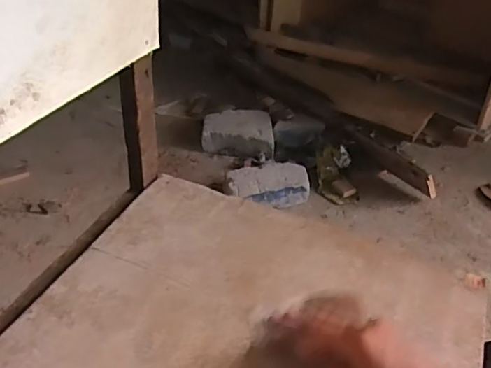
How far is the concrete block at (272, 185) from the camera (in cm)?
124.7
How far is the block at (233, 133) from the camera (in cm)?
144.3
